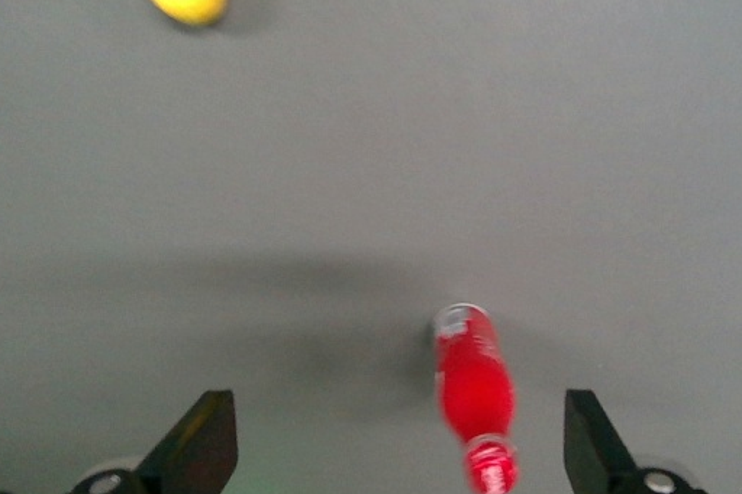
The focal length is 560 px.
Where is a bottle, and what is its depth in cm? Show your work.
Location: (474, 386)
Opposite edges: (440, 402), (514, 399)
Size in the image = √((514 - 440)² + (402 - 399)²) = 74 px
Actual size ≈ 4.6 cm
Distance = focal length · actual size / size in the image = 560 · 4.6 / 74 = 34.8 cm
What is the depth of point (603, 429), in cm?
11.2
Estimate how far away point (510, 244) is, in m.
0.461
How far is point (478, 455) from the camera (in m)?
0.296
